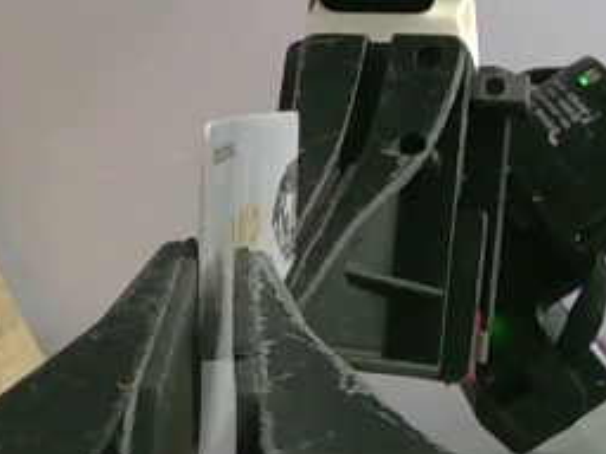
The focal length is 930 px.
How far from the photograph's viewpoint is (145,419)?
3.34 inches

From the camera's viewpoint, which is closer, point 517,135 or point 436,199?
point 436,199

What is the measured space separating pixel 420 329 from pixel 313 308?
0.059 metres

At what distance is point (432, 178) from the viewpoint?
0.273 m

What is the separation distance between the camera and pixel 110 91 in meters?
0.735

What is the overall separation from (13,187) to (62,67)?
10.7 centimetres

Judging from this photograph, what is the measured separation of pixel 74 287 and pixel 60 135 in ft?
0.410

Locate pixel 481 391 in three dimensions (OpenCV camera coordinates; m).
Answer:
(0.072, 0.066, 0.387)

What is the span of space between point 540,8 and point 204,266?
0.638m

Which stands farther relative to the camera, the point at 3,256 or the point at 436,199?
the point at 3,256

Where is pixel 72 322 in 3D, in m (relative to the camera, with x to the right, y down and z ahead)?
(-0.191, 0.078, 0.767)

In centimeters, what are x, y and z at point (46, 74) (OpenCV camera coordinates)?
(-20.9, -12.3, 73.1)

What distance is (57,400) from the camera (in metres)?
0.088

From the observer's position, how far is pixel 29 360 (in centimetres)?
72.2

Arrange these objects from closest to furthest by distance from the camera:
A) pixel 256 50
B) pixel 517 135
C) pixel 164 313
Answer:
1. pixel 164 313
2. pixel 517 135
3. pixel 256 50

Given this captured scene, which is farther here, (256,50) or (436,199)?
(256,50)

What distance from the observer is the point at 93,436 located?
0.078m

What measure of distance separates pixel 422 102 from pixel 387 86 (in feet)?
0.041

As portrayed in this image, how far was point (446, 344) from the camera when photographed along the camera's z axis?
271 mm

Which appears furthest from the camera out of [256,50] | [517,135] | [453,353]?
[256,50]

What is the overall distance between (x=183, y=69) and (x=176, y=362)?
0.651 m

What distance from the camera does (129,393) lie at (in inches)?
3.53

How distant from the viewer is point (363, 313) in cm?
25.3
